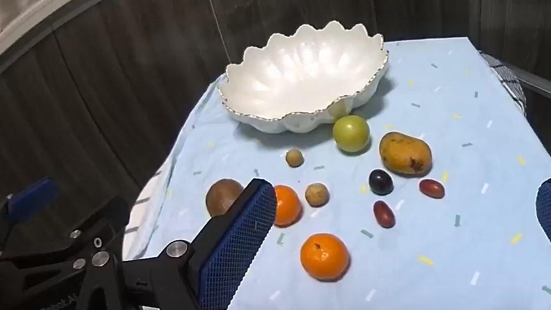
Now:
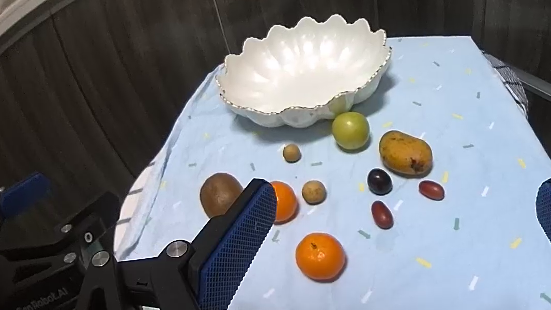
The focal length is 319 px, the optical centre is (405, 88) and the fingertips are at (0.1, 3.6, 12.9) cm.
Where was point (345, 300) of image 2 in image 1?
[349, 299]
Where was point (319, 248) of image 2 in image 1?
[323, 248]
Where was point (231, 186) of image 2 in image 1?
[235, 191]
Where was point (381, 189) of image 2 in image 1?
[383, 189]
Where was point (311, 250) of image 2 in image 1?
[315, 250]
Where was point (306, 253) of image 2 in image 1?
[310, 254]
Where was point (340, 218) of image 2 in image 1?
[343, 219]
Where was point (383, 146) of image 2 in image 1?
[383, 148]
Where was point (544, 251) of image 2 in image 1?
[545, 247]
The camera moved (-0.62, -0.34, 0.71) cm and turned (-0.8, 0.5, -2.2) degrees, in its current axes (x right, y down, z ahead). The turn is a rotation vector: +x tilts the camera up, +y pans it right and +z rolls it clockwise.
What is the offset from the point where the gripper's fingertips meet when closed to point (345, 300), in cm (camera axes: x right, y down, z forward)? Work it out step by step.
In image 1: (349, 299)
Lens distortion: too large to triangulate
Depth ≈ 23.5 cm
Right of the camera ≈ -5.4 cm
Down from the camera ≈ 18.9 cm
Offset = (right, down, depth) − fingertips = (-5.4, 18.9, 23.5) − (0.1, 3.6, 12.9) = (-5.5, 15.3, 10.6) cm
Is that point where the fingertips would close? no
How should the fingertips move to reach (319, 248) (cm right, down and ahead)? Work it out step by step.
In image 1: (323, 248)
Lens distortion: too large to triangulate
Depth ≈ 24.9 cm
Right of the camera ≈ -7.6 cm
Down from the camera ≈ 14.1 cm
Offset = (right, down, depth) − fingertips = (-7.6, 14.1, 24.9) − (0.1, 3.6, 12.9) = (-7.7, 10.5, 12.0) cm
Is that point where the fingertips would close? no
